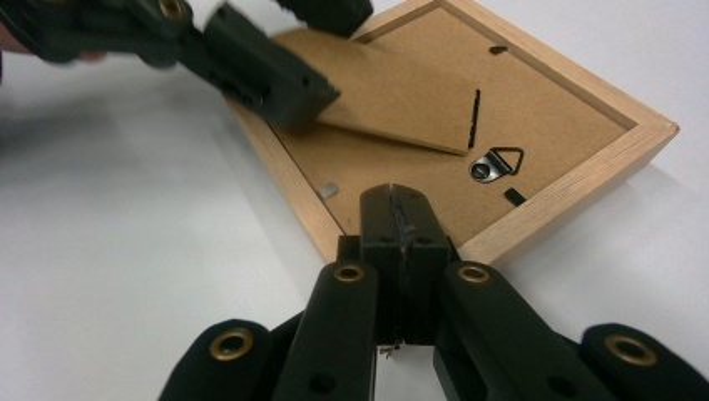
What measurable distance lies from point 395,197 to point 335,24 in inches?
3.20

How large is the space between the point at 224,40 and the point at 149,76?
0.508ft

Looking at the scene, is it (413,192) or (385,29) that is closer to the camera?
(413,192)

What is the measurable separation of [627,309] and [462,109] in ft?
0.28

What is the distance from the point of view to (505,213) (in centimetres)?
11.2

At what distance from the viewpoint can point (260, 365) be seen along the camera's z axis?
2.00 inches

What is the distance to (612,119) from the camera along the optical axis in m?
0.12

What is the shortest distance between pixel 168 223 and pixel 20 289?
0.06m

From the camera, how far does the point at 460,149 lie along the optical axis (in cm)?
12.5

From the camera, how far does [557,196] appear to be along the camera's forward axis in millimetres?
109

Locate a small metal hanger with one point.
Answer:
[494, 164]

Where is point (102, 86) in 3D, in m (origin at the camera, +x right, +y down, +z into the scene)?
(-0.151, -0.069, 0.217)

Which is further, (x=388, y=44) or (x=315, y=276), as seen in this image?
(x=388, y=44)

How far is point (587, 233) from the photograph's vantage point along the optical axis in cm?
13.4

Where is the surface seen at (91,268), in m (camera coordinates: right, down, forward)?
(-0.110, 0.029, 0.151)

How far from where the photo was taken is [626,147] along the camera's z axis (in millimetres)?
115

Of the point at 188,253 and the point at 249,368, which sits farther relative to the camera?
the point at 188,253

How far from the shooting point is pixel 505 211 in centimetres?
11.3
